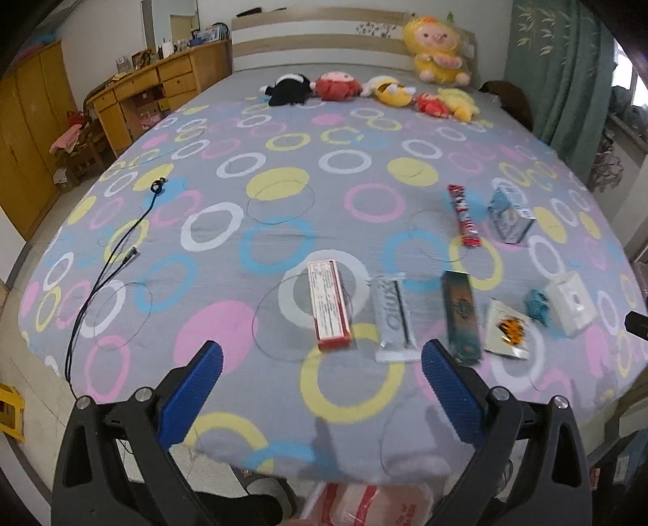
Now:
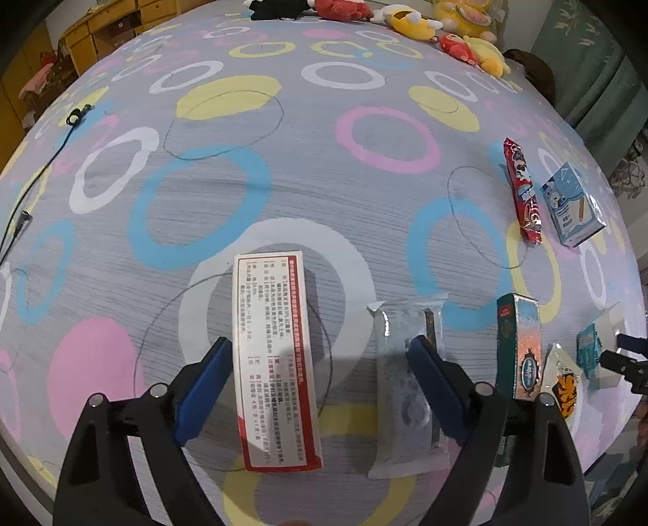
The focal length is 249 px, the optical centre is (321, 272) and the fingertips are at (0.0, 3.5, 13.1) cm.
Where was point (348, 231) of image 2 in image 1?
[354, 253]
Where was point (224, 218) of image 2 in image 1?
[294, 251]
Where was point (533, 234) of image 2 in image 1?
[471, 240]
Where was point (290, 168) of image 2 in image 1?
[323, 227]
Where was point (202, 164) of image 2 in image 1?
[276, 226]
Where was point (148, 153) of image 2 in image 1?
[240, 219]
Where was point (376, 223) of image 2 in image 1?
[367, 248]
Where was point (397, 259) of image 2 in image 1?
[379, 263]
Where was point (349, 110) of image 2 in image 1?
[350, 189]
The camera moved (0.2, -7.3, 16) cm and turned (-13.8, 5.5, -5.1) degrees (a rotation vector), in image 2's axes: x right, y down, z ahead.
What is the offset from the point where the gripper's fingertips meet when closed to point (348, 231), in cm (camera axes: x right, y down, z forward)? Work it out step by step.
Same point in image 1: (354, 253)
Lens distortion: small
Without the rotation = (354, 253) rotated by (13.8, -5.5, 5.1) degrees = (335, 193)
Disparity in y = 193 - 231 = -38 px
Pixels from centre = 193 - 272 = -79 px
Depth = (focal length * move down - pixels from centre * move ahead) / disparity = (249 * (-7.3) - (-79) * 16) / (-38) = (-1817.7 - (-1264)) / (-38) = -553.7 / (-38) = 14.6 cm
Right of the camera = (x - centre x) * depth / focal length = (348 - 321) * 14.6 / 249 = 1.6 cm
Down from the camera = (y - centre y) * depth / focal length = (231 - 272) * 14.6 / 249 = -2.4 cm
Offset = (right, down, depth) - fingertips = (1.6, -2.4, 14.6) - (0.0, 3.5, 13.1) = (1.6, -5.9, 1.5) cm
Between the fingers? no
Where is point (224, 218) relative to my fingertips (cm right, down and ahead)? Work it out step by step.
Same point in image 1: (294, 251)
Lens distortion: too large to triangulate
Estimated depth ≈ 14.4 cm
Right of the camera ≈ -6.0 cm
Down from the camera ≈ -3.3 cm
Offset = (right, down, depth) - fingertips = (-6.0, -3.3, 14.4) - (0.0, 3.5, 13.1) = (-6.0, -6.8, 1.3) cm
Between the fingers? no
